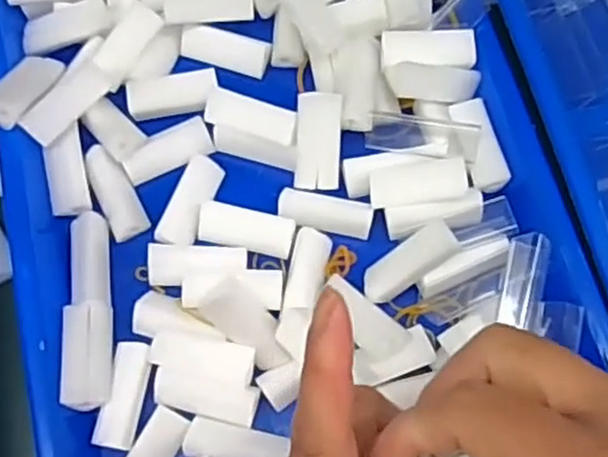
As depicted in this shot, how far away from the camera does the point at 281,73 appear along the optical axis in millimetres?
381

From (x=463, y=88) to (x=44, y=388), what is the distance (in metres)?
0.24

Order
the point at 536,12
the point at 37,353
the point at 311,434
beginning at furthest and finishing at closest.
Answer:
the point at 536,12, the point at 37,353, the point at 311,434

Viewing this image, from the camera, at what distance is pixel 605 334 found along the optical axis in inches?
11.98

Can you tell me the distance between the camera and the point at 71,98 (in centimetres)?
35.4

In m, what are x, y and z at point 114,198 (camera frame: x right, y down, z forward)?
(-0.092, -0.015, 0.351)

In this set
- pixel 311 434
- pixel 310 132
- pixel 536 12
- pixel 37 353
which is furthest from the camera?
pixel 536 12

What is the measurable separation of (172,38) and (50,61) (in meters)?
0.06

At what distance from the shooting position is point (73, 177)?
0.35 meters

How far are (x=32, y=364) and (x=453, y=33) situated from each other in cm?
25.0

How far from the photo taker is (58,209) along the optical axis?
34.7cm

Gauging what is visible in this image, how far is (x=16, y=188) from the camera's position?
1.095ft

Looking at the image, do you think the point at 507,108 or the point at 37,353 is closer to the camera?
the point at 37,353

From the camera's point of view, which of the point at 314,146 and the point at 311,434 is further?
the point at 314,146

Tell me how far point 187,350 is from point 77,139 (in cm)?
12.2

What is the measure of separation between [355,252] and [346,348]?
0.16 metres

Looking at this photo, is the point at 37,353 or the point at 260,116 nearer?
the point at 37,353

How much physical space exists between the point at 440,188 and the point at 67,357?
0.610ft

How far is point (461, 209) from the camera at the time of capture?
336 mm

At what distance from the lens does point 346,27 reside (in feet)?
1.21

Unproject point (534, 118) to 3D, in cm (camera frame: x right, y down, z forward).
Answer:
(11.1, -5.3, 34.1)

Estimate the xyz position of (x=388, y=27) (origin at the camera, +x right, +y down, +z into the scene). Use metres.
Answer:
(0.043, -0.103, 0.364)

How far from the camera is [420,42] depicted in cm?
35.1
